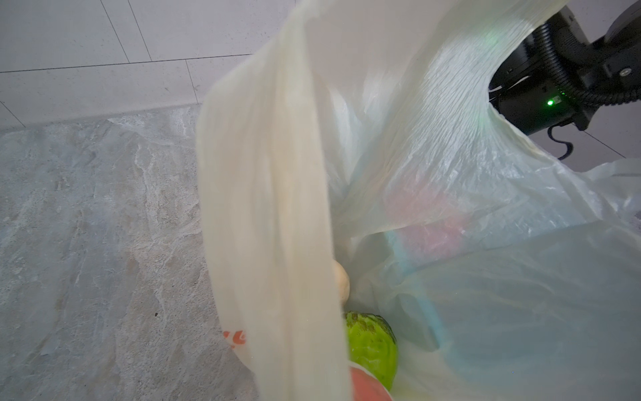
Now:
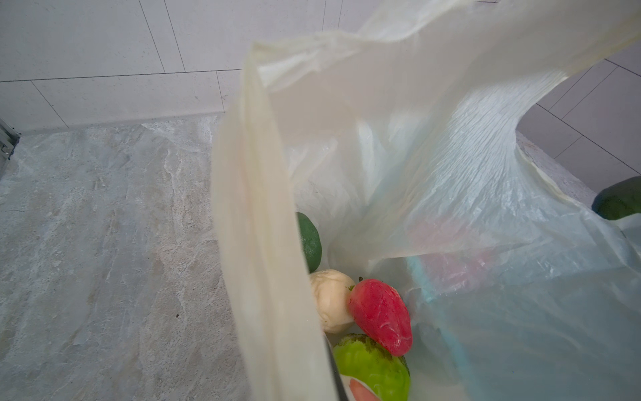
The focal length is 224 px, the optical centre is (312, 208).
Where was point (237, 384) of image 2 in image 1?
[223, 378]
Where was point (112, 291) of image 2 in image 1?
[82, 295]
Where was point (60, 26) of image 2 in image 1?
out of view
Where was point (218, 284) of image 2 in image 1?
[199, 279]
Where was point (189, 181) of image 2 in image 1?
[162, 175]
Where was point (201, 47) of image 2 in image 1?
[167, 33]
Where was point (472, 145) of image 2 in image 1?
[444, 103]
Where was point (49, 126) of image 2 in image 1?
[2, 125]
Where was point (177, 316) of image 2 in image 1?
[156, 315]
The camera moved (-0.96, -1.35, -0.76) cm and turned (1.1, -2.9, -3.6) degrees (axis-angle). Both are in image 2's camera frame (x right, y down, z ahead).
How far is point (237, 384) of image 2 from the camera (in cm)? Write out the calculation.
Same point in image 1: (223, 378)
Lens distortion: small, but non-square pixels can throw off triangulation
Depth by eye ≈ 23.8 cm
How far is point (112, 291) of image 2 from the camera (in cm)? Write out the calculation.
Same point in image 1: (82, 295)
Lens distortion: small
Corrected for the turn = (82, 295) rotated by (-1.1, 2.9, 3.6) degrees = (98, 282)
Disparity in x = 98 - 112 = -14 px
Pixels from centre = 98 - 312 = -214 px
Depth = (focal length × move right - pixels from centre × move ahead) / disparity = (224 × (-0.96) - (-214) × (-0.76)) / (-14) = (-215.04 - 162.64) / (-14) = -377.68 / (-14) = 27.0 cm
